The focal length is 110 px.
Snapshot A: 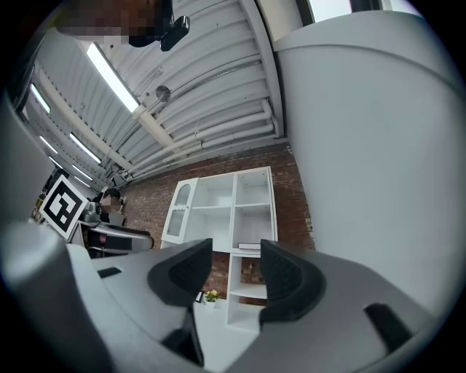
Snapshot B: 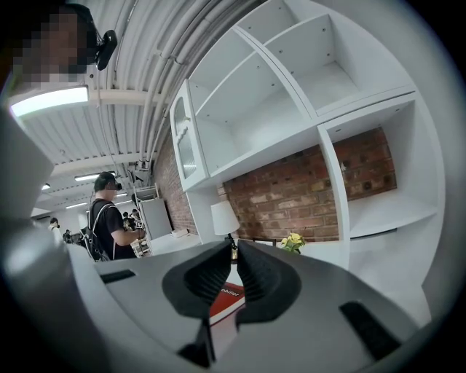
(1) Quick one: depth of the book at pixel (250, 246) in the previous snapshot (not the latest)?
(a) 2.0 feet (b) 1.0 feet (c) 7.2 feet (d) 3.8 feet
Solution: a
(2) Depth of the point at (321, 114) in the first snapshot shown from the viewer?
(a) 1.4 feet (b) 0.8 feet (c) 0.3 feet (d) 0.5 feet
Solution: a
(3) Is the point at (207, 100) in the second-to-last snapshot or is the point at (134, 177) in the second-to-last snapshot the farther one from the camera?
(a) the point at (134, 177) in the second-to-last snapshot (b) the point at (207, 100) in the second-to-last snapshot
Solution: a
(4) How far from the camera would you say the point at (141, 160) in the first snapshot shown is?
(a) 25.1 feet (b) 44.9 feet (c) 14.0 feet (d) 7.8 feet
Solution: d
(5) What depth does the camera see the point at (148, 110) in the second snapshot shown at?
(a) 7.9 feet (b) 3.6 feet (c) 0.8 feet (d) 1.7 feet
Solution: b
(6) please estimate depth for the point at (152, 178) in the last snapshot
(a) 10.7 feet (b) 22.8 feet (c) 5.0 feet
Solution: a
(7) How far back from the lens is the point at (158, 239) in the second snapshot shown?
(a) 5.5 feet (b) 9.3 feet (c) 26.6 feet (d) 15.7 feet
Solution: a
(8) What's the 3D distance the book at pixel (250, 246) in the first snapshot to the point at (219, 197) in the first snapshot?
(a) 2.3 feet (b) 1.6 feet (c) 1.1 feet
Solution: a
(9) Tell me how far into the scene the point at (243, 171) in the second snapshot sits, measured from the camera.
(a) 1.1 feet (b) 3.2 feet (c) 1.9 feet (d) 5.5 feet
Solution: c
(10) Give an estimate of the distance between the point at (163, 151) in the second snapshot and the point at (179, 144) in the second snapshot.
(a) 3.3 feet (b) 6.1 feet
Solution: b
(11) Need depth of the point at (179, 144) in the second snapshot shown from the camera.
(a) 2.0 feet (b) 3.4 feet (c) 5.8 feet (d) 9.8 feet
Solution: a
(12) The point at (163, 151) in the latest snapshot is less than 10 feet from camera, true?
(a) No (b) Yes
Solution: b
